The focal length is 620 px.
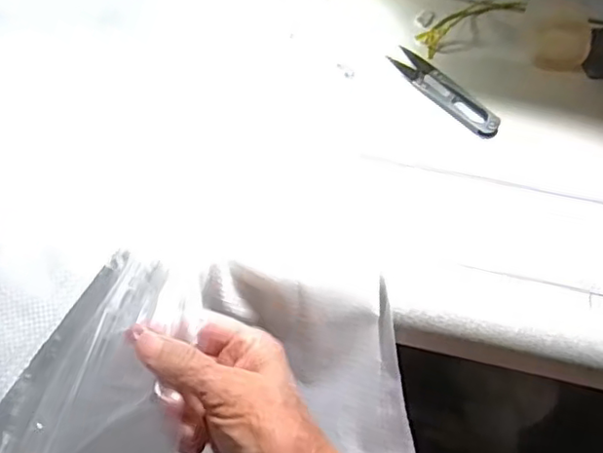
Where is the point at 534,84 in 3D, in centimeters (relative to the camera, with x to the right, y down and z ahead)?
(16.4, -10.0, 43.9)

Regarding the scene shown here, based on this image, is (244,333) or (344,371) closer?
(244,333)

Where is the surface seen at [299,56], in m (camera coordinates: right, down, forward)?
(-0.001, -0.120, 0.436)

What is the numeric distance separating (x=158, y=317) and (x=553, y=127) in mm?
287

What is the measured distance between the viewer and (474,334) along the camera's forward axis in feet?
1.146

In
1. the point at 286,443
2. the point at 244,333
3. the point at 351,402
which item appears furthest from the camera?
the point at 351,402

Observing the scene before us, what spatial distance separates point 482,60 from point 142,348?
31.3cm

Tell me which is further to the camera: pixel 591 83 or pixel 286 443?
pixel 591 83

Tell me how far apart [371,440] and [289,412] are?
8.7 cm

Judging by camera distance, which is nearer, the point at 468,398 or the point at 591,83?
the point at 591,83

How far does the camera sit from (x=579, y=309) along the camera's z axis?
0.346 meters

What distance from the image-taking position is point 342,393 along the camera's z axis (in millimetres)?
367

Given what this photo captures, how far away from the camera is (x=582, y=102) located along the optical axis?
0.430m

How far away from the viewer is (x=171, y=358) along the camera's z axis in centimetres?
30.0

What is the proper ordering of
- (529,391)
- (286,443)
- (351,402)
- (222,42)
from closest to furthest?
1. (286,443)
2. (351,402)
3. (222,42)
4. (529,391)

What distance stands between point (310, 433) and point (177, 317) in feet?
0.314

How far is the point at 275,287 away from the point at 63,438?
0.136m

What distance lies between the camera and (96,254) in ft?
1.165

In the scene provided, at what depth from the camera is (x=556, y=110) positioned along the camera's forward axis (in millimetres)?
428

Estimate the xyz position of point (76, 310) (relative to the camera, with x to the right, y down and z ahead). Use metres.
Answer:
(-0.128, 0.048, 0.346)

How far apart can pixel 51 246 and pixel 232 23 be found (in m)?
0.196

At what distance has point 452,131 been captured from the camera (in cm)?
41.7

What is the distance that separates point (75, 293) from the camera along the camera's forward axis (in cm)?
34.7
